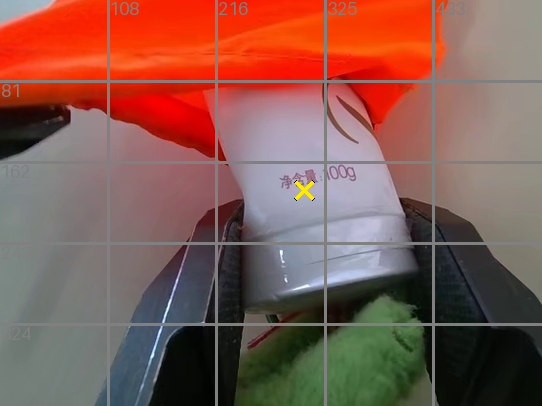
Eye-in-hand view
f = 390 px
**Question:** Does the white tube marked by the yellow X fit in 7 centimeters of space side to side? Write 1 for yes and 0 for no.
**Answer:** 1

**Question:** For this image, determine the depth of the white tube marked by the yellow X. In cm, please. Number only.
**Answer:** 8.1

